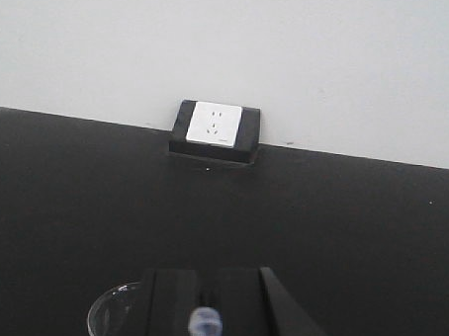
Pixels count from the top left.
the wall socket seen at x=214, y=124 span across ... 8.4 cm
